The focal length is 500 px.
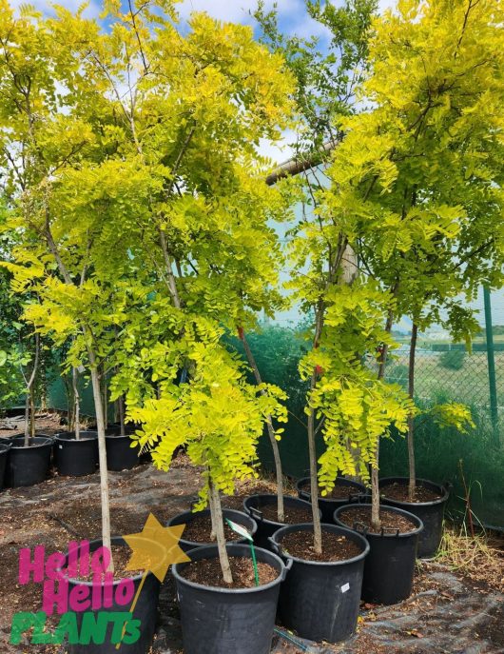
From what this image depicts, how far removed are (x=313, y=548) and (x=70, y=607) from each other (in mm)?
1220

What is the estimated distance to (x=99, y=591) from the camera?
215cm

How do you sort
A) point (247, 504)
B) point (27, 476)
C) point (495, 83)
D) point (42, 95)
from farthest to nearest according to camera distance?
point (27, 476) > point (247, 504) > point (42, 95) > point (495, 83)

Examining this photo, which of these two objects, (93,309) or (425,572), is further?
(425,572)

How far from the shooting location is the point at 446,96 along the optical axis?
2.32m

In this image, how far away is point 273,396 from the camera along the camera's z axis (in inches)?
105

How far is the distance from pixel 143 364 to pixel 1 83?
166 cm

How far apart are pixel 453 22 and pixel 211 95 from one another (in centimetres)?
112

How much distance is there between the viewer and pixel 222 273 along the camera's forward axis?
2.69m

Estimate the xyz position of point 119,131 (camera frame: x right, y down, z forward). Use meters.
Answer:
(-0.67, -0.99, 2.55)

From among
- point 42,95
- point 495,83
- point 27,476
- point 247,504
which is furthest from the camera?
point 27,476

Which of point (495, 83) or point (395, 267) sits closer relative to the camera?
point (495, 83)

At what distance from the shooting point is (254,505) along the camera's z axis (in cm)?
340

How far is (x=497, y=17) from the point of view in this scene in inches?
89.1

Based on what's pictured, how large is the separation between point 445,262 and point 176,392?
187 centimetres

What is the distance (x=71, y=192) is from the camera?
7.57ft

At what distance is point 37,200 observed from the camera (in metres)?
2.48

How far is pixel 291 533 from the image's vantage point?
290 centimetres

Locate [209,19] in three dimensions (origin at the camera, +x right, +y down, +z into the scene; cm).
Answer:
(-21, -155, 254)

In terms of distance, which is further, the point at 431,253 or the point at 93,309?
the point at 431,253

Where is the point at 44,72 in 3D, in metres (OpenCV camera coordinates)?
(-1.10, -1.35, 2.67)

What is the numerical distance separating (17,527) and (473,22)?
4.35 metres

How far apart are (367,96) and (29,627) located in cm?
318
